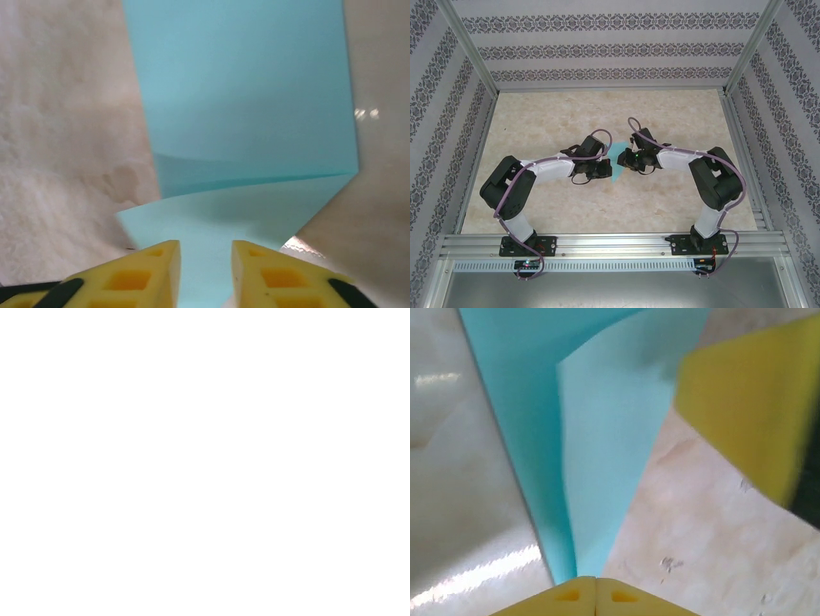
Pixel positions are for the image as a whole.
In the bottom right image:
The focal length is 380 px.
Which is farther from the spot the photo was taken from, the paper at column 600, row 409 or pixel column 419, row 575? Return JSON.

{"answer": "paper at column 600, row 409"}

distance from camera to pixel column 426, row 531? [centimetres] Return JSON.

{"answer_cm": 9.7}

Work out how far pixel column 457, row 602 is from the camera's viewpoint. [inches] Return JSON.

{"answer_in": 4.1}

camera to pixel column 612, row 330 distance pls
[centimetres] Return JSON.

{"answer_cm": 11.9}

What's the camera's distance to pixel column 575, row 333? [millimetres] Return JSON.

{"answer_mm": 111}

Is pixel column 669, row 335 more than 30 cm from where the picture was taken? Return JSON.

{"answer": false}

